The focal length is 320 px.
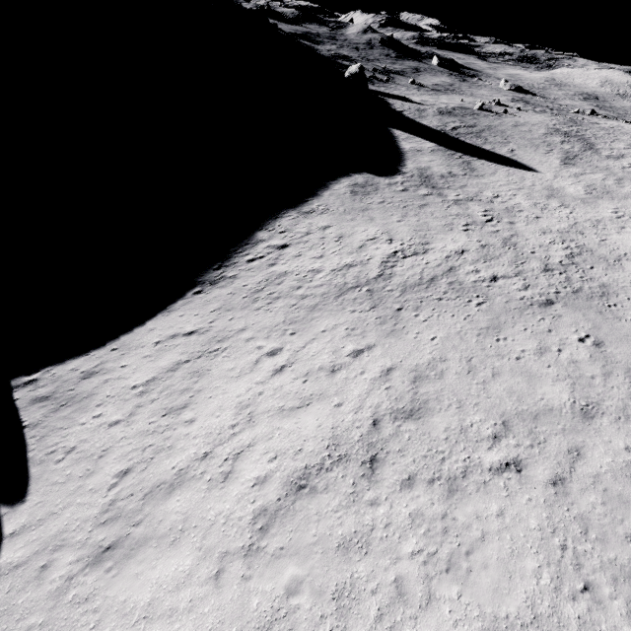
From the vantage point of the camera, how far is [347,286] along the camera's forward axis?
1669 cm

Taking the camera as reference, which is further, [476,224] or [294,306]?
[476,224]

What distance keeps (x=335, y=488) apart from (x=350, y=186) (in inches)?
976

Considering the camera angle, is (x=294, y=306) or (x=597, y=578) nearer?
(x=597, y=578)

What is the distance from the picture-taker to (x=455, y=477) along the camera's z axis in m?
9.02

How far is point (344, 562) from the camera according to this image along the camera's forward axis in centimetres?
755

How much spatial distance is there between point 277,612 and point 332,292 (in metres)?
12.3

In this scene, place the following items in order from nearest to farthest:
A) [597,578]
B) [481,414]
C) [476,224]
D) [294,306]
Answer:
[597,578] → [481,414] → [294,306] → [476,224]

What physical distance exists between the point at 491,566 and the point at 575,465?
13.6 ft

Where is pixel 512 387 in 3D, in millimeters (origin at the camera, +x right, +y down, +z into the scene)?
(7111, 2620, 11406)

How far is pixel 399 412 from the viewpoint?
424 inches

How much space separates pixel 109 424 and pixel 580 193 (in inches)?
1563

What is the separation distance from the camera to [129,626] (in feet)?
22.1

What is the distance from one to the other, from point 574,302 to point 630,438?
7.77 m

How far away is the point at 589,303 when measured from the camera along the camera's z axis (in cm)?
1548

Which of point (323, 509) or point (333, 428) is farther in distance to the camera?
point (333, 428)

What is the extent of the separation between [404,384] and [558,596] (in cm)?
634

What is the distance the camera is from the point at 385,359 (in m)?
12.7

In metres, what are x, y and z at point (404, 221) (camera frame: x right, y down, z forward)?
(6.43, -6.78, 22.73)

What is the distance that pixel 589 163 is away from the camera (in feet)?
117

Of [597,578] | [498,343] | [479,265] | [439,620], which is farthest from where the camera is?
[479,265]

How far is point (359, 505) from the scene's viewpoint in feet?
28.1

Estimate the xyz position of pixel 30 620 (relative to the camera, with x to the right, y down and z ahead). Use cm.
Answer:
(-610, 652, 674)
